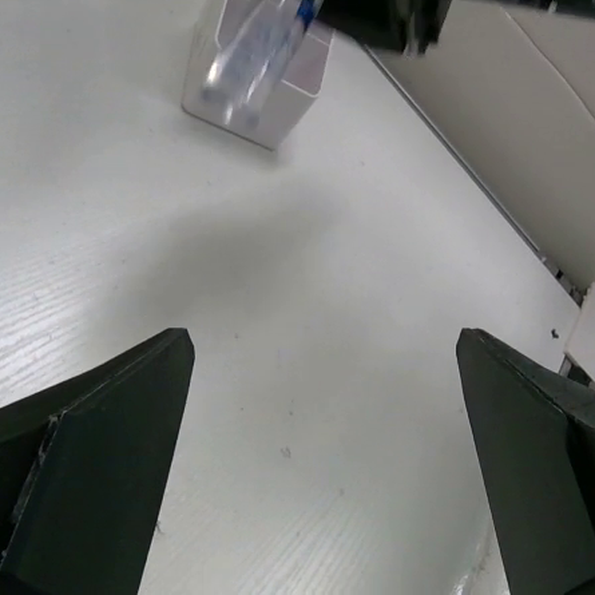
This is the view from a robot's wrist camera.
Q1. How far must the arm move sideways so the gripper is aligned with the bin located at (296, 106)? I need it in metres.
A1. Left 0.033 metres.

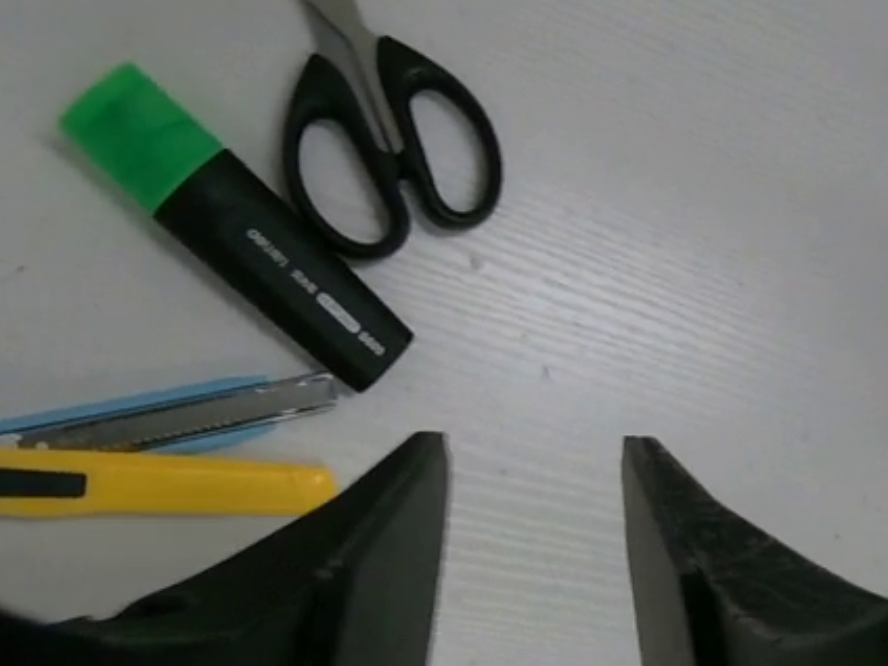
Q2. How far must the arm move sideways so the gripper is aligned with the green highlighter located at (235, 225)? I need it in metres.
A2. Left 0.081 metres.

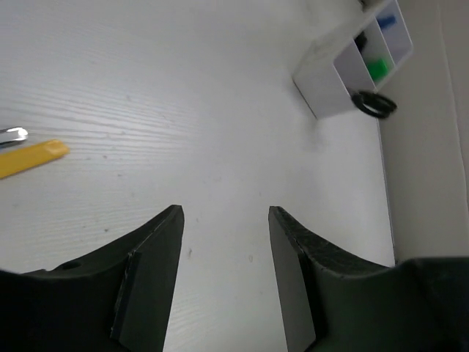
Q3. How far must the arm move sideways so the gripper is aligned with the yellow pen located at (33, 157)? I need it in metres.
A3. Left 0.142 metres.

